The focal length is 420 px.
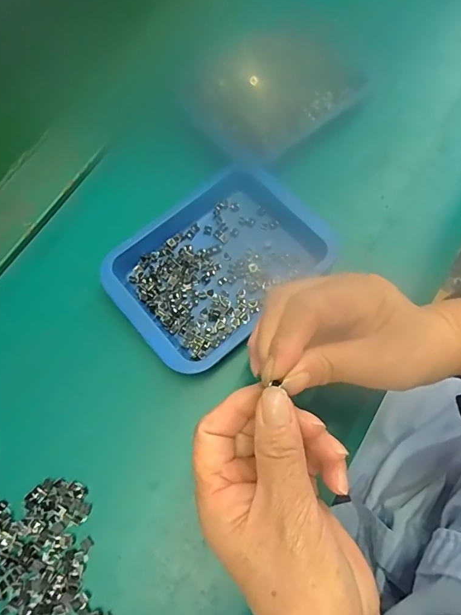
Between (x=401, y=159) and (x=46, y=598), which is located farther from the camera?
(x=401, y=159)

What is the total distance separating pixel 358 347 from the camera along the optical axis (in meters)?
0.218

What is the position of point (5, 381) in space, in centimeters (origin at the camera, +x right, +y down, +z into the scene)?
(-16.7, 5.5, 31.6)

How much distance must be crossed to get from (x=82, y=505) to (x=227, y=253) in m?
0.207

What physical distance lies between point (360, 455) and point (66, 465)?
326 millimetres

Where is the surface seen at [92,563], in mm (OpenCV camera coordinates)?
(-88, 163, 270)

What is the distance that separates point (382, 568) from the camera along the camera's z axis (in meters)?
0.335

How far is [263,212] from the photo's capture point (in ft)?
1.156

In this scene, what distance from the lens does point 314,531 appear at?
0.174 meters

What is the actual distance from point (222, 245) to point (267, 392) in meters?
0.168

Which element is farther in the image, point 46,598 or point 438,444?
point 438,444

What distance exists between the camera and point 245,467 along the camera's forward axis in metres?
0.207

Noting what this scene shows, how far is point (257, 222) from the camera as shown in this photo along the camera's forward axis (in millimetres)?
348

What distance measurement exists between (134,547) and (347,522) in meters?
0.213

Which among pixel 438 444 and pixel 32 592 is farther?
pixel 438 444

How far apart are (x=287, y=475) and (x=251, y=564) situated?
0.038 meters

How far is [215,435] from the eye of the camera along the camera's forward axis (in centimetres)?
20.8

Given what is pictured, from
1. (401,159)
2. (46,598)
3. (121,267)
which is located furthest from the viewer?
(401,159)

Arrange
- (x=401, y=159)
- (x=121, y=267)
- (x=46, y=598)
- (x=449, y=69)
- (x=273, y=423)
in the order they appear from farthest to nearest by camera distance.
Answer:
(x=449, y=69) > (x=401, y=159) > (x=121, y=267) > (x=46, y=598) > (x=273, y=423)

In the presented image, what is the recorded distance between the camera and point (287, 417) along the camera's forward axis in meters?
0.196

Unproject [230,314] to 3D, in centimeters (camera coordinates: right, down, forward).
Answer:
(0.0, 0.5, 32.0)

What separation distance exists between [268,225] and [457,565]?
25.5 centimetres

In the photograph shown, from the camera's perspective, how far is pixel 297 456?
0.621 feet
